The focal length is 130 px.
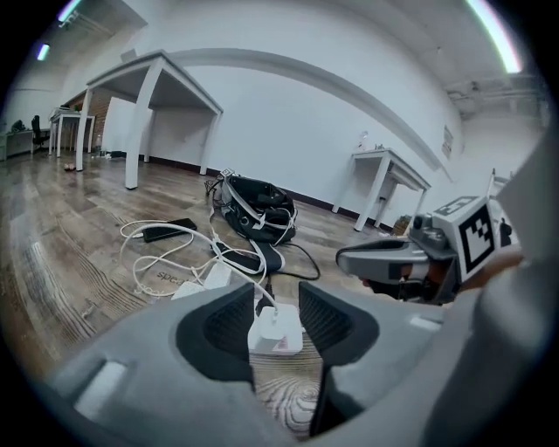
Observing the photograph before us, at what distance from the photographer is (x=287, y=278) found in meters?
0.343

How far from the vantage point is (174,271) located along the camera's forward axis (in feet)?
0.790

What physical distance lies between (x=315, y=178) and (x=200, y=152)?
1375 mm

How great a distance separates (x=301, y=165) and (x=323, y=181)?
31.9 cm

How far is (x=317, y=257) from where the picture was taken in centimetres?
50.0

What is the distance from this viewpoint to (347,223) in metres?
1.256

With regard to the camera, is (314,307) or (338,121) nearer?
(314,307)

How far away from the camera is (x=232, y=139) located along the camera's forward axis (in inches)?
50.09

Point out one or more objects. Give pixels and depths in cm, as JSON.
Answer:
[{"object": "white charger", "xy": [275, 332], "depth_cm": 13.9}]

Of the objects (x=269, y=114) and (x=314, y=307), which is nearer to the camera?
(x=314, y=307)

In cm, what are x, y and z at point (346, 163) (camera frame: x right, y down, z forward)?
(80.2, -68.0, 140.2)

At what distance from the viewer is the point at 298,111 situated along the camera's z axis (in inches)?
46.44

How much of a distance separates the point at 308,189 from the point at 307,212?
19.17 inches

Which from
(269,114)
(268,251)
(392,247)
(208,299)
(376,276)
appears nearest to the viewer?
(208,299)

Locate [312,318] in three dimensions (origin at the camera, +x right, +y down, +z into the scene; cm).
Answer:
(2.2, 6.6, 7.6)

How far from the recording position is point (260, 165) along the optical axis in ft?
4.571

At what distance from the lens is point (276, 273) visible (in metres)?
0.350

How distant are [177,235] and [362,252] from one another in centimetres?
46.9
